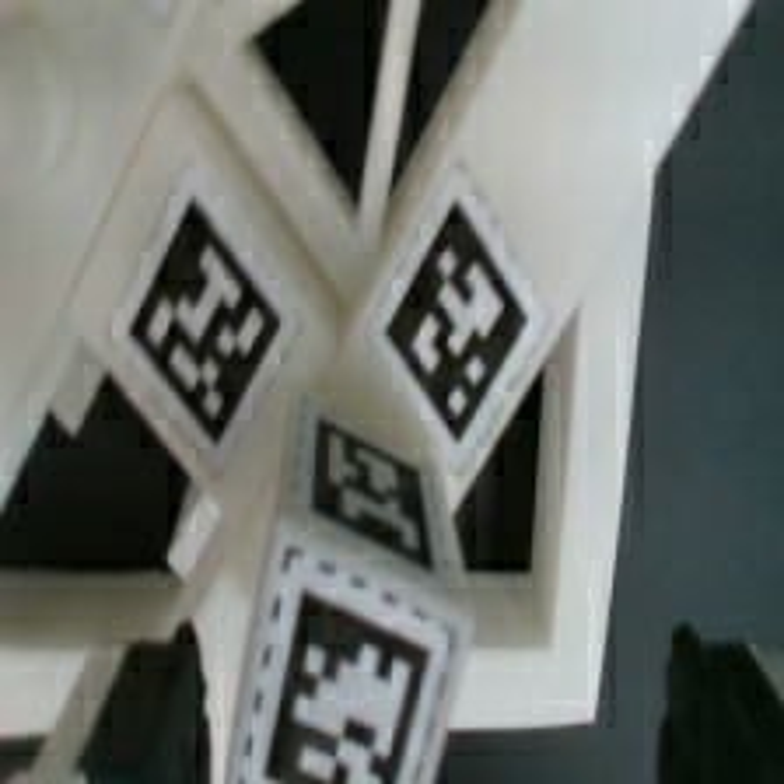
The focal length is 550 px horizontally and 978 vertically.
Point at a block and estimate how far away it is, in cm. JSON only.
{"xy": [358, 642], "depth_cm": 8.0}
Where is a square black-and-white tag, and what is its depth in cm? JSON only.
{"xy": [201, 320], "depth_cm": 10.0}
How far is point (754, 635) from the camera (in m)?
0.244
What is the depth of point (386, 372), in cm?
10.4
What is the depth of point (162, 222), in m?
0.096
